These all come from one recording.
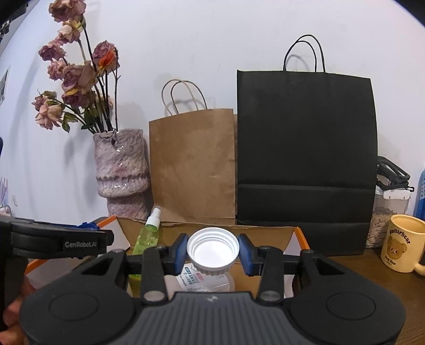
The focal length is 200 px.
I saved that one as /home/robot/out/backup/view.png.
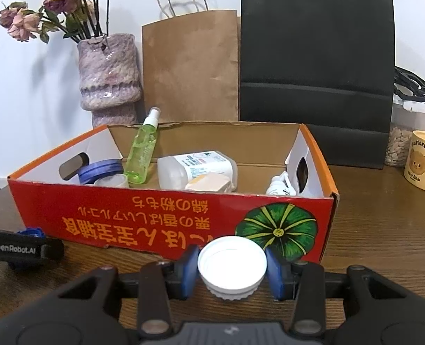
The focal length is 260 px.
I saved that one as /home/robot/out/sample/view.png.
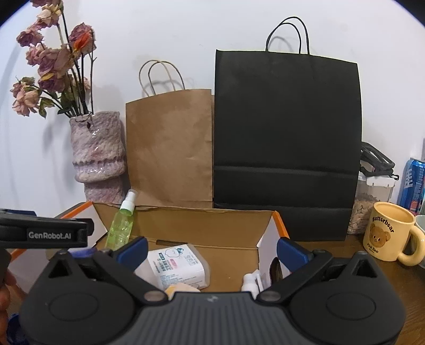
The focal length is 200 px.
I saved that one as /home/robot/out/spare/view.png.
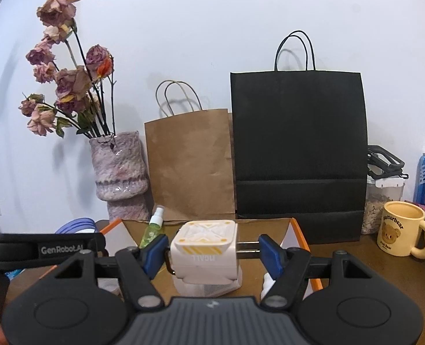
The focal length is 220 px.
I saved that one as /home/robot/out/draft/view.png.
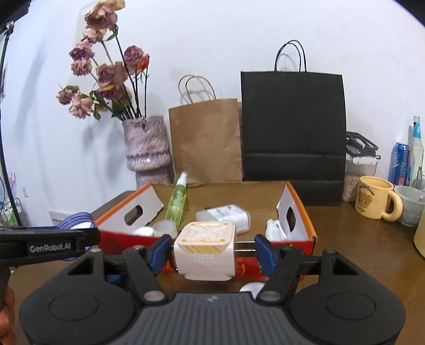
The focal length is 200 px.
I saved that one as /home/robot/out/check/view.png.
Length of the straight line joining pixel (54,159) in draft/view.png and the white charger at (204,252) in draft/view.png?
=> Roughly 0.786 metres in a straight line.
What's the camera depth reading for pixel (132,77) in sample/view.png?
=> Approximately 0.486 metres.
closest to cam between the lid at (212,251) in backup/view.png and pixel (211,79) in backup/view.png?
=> That's the lid at (212,251) in backup/view.png.
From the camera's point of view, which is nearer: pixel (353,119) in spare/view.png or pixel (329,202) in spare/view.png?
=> Pixel (353,119) in spare/view.png is the nearer one.
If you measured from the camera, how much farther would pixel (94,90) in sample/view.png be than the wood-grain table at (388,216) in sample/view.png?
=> Just about 0.206 metres.
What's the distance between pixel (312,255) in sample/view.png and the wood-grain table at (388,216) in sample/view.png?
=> They're about 0.147 metres apart.
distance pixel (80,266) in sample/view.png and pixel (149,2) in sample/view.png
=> Around 0.540 metres, point to point.
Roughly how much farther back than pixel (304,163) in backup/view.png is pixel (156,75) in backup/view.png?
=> Pixel (156,75) in backup/view.png is 0.140 metres farther back.
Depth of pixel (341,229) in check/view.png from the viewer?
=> It's 0.332 metres away.
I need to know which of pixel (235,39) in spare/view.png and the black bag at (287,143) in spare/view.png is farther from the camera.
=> Looks like pixel (235,39) in spare/view.png.
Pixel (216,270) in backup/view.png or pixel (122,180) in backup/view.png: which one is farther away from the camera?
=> The more distant is pixel (122,180) in backup/view.png.
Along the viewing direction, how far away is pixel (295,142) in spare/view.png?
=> 0.285 metres from the camera.
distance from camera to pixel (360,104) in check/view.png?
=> Close to 0.426 metres.
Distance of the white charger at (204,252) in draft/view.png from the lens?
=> Maybe 0.117 metres.
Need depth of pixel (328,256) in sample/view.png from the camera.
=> About 0.203 metres.
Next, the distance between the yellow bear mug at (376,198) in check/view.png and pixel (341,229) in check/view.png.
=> Around 0.122 metres.
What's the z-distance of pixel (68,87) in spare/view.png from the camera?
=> Roughly 0.272 metres.
